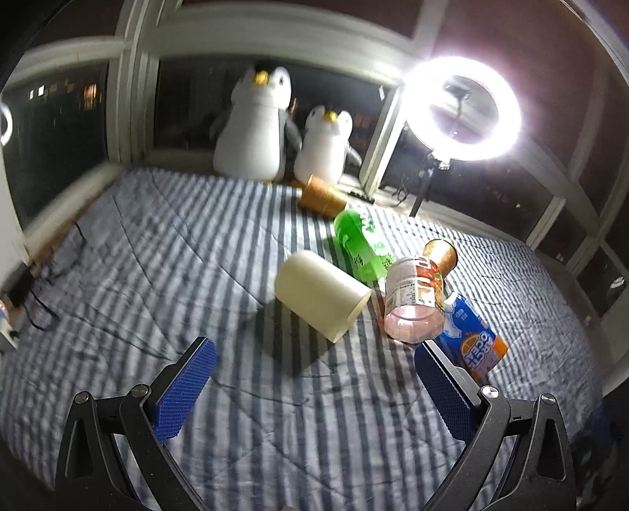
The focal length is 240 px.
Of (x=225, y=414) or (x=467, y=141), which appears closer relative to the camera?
(x=225, y=414)

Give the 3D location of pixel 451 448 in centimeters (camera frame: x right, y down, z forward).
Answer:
(16.7, 22.3, 20.0)

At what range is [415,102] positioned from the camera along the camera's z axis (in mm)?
418

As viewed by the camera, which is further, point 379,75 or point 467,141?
point 467,141

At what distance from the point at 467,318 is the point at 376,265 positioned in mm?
158

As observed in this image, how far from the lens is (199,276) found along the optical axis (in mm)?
304

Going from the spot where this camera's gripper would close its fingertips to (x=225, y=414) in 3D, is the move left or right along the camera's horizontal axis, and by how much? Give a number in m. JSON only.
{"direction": "left", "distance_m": 0.087}

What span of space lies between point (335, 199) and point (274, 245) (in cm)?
15.7

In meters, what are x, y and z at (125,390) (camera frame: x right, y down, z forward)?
(-0.196, 0.127, 0.168)

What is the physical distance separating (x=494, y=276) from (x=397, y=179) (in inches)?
15.58

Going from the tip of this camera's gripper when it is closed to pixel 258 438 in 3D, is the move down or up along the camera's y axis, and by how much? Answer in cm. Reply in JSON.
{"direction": "down", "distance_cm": 12.7}

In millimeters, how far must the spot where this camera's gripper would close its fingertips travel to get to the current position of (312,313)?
134

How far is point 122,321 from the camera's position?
219mm

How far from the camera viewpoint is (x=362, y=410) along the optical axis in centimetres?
22.8

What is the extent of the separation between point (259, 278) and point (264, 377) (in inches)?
5.66

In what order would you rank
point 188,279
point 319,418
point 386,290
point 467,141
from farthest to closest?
1. point 467,141
2. point 386,290
3. point 188,279
4. point 319,418

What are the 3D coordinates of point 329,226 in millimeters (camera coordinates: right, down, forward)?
(27, -80, 470)

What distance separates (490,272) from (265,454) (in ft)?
2.116

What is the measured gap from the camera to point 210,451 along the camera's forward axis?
0.159 m

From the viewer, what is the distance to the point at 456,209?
0.768 m

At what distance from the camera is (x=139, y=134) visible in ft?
1.610

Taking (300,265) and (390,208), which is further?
(390,208)

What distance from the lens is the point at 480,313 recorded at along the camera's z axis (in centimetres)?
39.5

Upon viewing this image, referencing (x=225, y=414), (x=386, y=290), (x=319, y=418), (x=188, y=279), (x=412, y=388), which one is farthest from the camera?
(x=386, y=290)

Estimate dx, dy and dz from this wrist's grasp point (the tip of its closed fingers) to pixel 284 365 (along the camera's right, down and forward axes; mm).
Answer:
(-34, 72, 118)

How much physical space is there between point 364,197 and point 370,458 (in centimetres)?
59.9

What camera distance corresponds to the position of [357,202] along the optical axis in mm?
603
